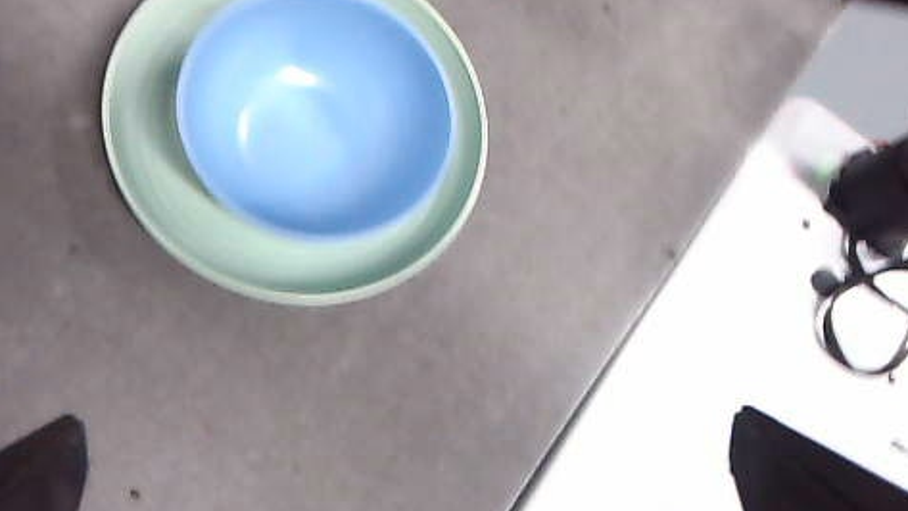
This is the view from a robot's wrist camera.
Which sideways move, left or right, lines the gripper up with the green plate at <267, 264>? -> Left
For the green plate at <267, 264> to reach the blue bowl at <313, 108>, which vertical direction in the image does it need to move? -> Up
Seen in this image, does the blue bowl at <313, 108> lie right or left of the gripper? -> Left
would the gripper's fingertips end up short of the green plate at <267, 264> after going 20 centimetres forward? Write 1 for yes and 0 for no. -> 1
